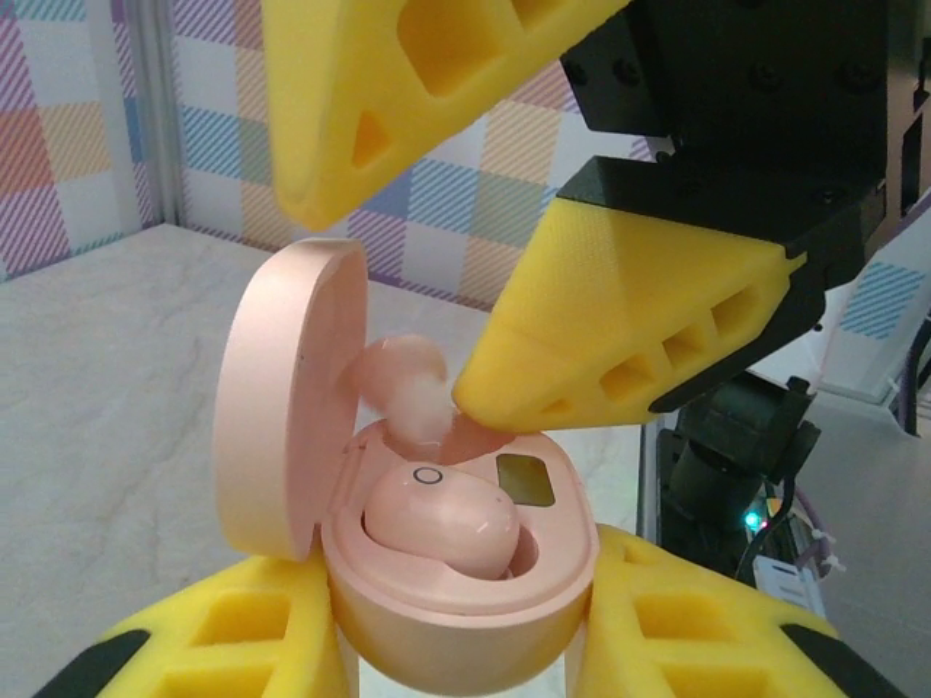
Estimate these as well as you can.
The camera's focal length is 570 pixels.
1. If a vertical crop line were drawn between the lid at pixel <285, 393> and the seated pink earbud at pixel <434, 512>, which side, right or left, should you keep to retain the seated pink earbud at pixel <434, 512>?
right
2. Which side of the seated pink earbud at pixel <434, 512> is the midpoint between the seated pink earbud at pixel <434, 512> and the lid, right or left?
left
